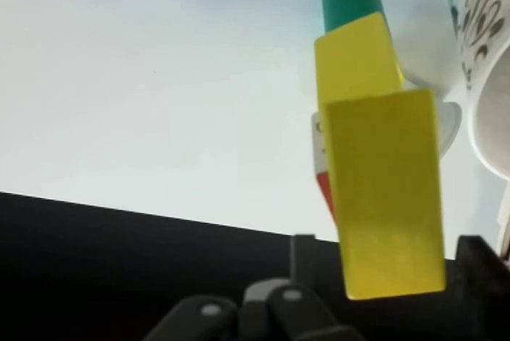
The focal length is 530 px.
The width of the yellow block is 1.1 inches.
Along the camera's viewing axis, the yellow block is 5.7 inches out.
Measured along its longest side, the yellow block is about 2.3 inches.
